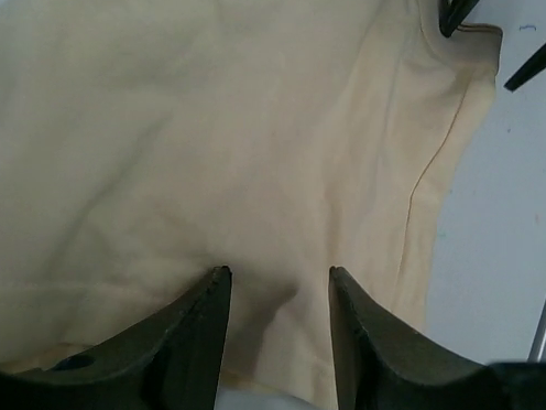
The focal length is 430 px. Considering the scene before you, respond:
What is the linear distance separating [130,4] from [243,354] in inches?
4.80

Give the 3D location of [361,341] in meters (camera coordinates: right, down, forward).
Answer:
(0.017, 0.027, 0.083)

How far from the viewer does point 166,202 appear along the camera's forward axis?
0.14 m

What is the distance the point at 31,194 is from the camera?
119 mm

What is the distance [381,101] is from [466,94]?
0.05m

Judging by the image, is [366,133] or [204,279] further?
[366,133]

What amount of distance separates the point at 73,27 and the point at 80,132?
0.03 m

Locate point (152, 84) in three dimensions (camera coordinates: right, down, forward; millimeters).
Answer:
(-37, -38, 136)

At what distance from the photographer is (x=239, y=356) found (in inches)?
6.22

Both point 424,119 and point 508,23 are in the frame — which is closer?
point 424,119

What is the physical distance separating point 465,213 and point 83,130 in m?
0.20

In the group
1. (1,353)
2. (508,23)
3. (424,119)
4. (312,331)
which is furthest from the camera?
(508,23)

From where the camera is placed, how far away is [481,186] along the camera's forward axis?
9.76 inches

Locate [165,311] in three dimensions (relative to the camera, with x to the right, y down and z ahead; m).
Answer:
(-0.025, 0.025, 0.103)

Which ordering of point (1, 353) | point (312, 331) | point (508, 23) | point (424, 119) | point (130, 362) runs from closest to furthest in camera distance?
point (130, 362)
point (1, 353)
point (312, 331)
point (424, 119)
point (508, 23)

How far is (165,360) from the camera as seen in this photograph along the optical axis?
0.249 feet

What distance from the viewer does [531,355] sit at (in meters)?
0.29

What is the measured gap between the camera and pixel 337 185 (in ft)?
0.59

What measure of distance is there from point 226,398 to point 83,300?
66 mm

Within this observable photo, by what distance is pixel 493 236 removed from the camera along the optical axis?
0.26 metres

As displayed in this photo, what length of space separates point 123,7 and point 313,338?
5.29 inches

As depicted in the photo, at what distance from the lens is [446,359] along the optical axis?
71 mm

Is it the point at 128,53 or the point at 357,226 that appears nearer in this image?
the point at 128,53
